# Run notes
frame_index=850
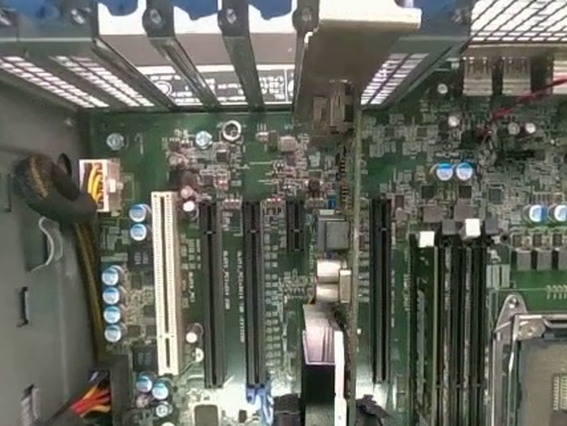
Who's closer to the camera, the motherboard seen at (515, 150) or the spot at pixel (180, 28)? That would be the spot at pixel (180, 28).
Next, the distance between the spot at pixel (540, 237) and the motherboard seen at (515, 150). I get 45 millimetres.
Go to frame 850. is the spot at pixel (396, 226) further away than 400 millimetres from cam no
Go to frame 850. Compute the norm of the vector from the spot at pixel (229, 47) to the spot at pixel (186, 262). 124 millimetres or so.
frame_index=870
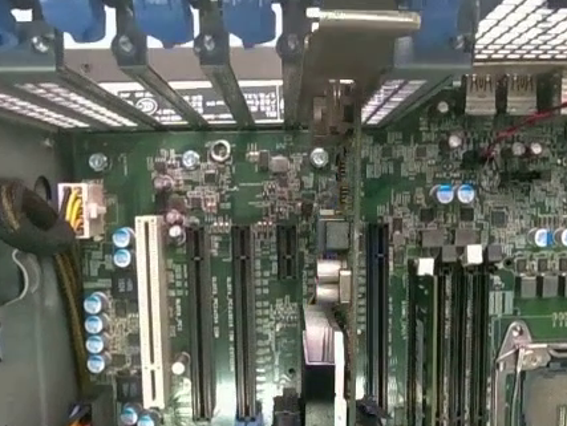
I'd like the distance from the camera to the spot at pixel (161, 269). Close to 233 millimetres.
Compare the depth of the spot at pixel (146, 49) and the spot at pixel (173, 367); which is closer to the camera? The spot at pixel (146, 49), by the look of it.
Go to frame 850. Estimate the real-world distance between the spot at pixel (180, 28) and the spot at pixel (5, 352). That's roughly 128 millimetres.
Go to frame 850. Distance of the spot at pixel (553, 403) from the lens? The spot at pixel (553, 403) sits about 253 millimetres away.
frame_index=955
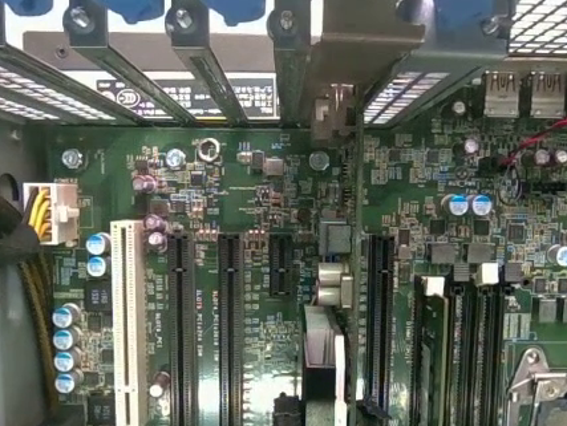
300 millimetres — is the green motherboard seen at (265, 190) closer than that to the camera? yes
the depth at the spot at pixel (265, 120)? The depth is 208 millimetres.
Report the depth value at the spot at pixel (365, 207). Close to 216 millimetres.
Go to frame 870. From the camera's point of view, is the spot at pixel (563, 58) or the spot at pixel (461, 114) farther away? The spot at pixel (461, 114) lies farther out.
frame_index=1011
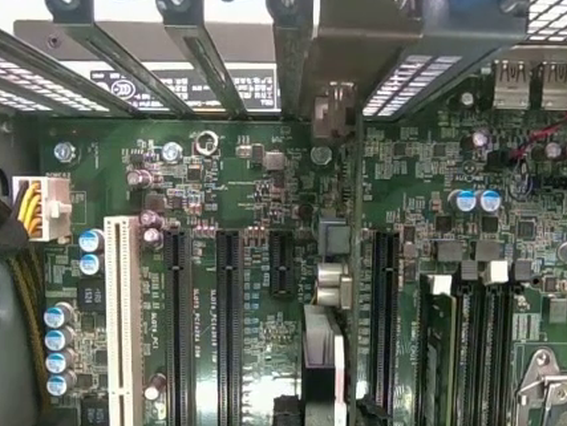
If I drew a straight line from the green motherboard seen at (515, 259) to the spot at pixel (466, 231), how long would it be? That's roughly 23 millimetres.
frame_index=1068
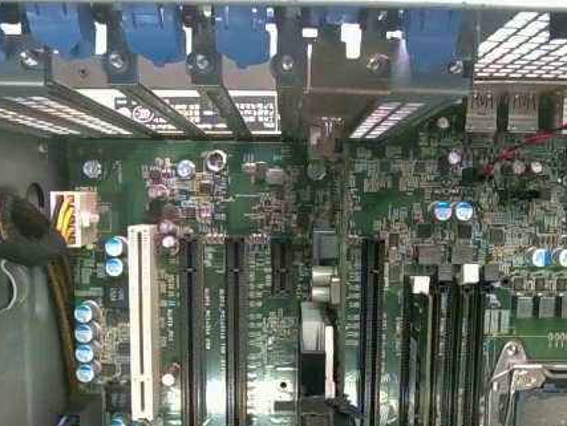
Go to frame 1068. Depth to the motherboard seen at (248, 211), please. Somewhere near 238 millimetres.
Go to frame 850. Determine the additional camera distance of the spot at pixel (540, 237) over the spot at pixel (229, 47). 96 millimetres behind.
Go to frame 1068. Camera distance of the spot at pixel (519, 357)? I'd estimate 236 millimetres.
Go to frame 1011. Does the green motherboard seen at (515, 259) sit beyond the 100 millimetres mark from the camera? yes
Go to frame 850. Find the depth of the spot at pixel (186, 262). Roughly 253 millimetres.
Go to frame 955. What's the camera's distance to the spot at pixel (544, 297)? It's about 214 millimetres away.
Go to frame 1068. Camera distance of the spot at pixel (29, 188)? About 222 millimetres.
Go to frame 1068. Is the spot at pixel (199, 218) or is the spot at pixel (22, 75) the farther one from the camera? The spot at pixel (199, 218) is further away.
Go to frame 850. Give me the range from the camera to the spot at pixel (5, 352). 185 millimetres.
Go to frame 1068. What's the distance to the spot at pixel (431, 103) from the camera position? Close to 140 millimetres.
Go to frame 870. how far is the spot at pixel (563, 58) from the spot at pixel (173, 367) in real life Straight line: 207 millimetres.
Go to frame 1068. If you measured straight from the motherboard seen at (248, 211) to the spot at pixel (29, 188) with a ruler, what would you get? About 92 millimetres, straight-line.
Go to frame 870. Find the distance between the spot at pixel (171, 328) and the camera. That's 240 millimetres.
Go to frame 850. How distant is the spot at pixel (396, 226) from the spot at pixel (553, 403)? About 121 millimetres.
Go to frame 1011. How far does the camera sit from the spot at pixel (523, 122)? Estimated at 204 millimetres.
